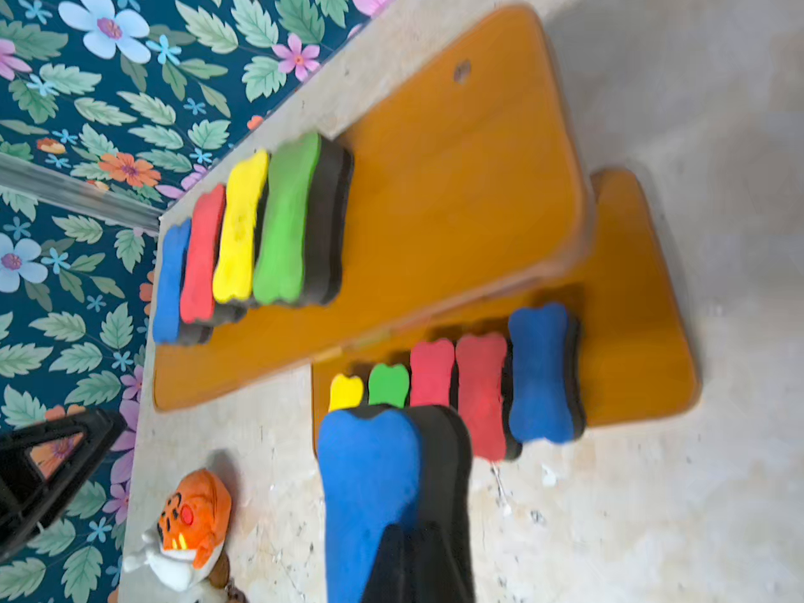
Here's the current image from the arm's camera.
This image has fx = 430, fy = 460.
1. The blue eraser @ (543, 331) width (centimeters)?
Maybe 3.5 centimeters.
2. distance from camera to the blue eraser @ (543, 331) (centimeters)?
24.4 centimeters, roughly.
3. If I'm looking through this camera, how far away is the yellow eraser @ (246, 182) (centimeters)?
Around 21.4 centimeters.
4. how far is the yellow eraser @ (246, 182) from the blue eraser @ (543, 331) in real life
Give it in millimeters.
177 millimeters
